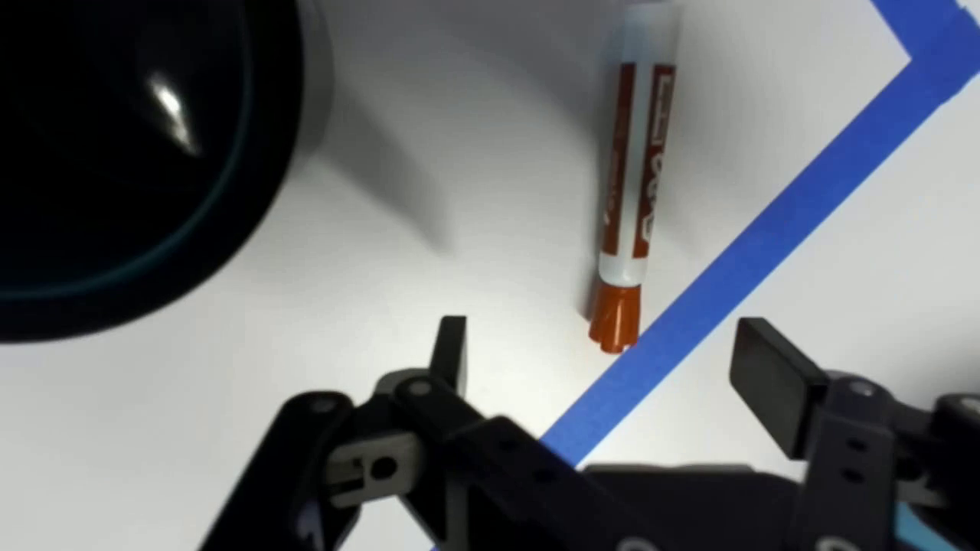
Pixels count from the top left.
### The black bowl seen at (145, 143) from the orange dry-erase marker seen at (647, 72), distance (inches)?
approx. 6.1 inches

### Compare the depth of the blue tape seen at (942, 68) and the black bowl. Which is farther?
the blue tape

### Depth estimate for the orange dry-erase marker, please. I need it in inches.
approx. 7.3 inches

